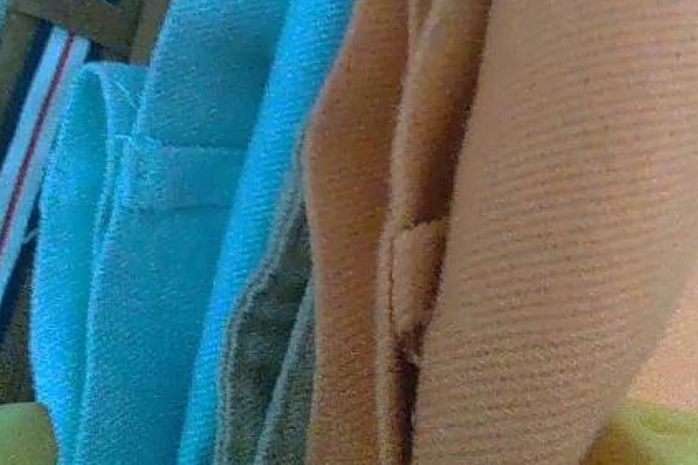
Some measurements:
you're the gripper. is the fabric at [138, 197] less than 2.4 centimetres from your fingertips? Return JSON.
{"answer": false}
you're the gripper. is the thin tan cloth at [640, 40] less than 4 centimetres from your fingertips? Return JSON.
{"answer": false}
